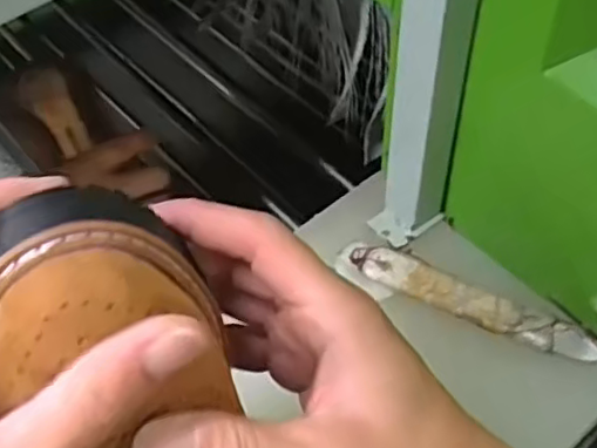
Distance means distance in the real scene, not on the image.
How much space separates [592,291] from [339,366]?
283 millimetres

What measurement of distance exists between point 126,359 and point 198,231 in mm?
75

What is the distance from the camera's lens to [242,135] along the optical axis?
912 millimetres

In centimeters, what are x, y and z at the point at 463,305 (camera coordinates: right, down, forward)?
(11.1, 5.5, 51.1)

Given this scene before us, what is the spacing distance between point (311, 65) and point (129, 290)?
416mm

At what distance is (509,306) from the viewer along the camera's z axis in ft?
1.667

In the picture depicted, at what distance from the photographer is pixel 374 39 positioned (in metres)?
0.556

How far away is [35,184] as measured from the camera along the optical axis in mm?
245

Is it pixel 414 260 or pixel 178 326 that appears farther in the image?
pixel 414 260

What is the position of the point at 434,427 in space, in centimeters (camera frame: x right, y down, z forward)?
(5.0, 7.5, 27.9)

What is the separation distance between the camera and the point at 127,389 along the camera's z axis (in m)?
0.220

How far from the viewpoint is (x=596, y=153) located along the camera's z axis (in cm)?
41.8

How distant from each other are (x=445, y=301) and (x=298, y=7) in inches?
10.20

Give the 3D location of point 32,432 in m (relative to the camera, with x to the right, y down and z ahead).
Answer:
(-0.075, 0.059, 0.214)

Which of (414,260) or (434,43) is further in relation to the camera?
(414,260)

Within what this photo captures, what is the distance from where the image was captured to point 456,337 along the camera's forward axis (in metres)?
0.499

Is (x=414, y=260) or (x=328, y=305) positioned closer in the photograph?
(x=328, y=305)

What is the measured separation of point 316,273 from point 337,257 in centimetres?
26.8

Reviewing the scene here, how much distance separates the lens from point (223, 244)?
28.4cm

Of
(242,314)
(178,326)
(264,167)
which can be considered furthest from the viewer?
(264,167)

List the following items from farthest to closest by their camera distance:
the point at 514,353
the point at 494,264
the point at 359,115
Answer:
the point at 359,115, the point at 494,264, the point at 514,353

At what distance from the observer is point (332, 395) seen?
0.904 ft

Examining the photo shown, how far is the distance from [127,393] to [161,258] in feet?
0.173
